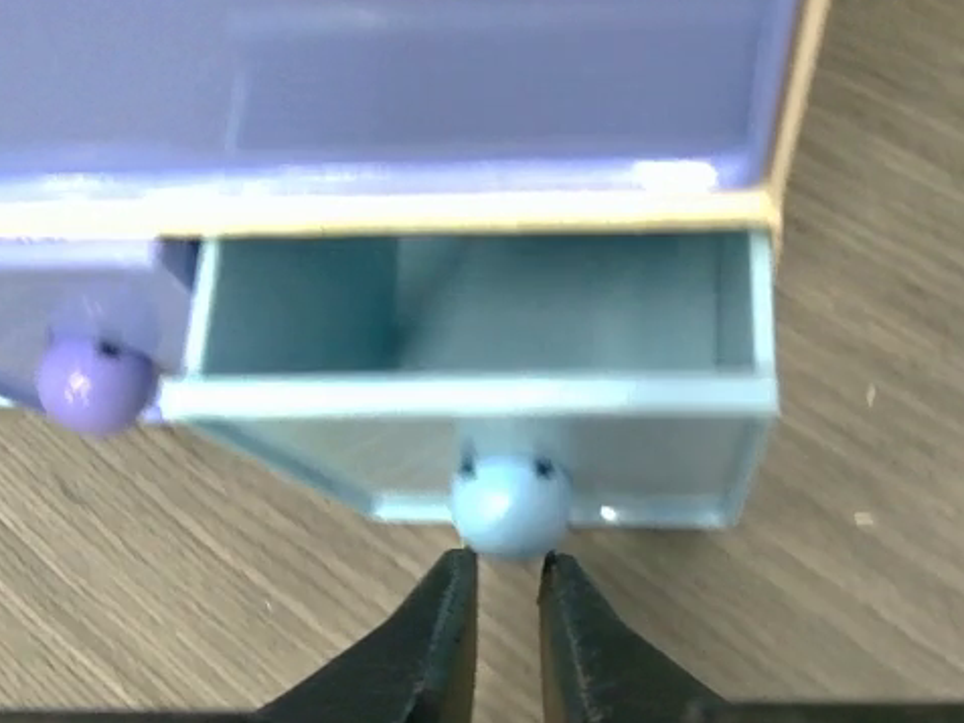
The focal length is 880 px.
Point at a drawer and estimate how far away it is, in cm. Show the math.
Pixel: (487, 383)
Opposite edges: (160, 399), (776, 391)
Apparent size = sqrt((776 - 160)^2 + (399 - 391)^2) = 616 px
Real size ≈ 7.4 cm
Depth = focal length * real size / apparent size = 880 * 7.4 / 616 = 10.6 cm
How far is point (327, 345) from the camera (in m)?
0.147
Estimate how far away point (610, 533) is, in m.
0.174
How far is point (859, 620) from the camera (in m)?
0.162
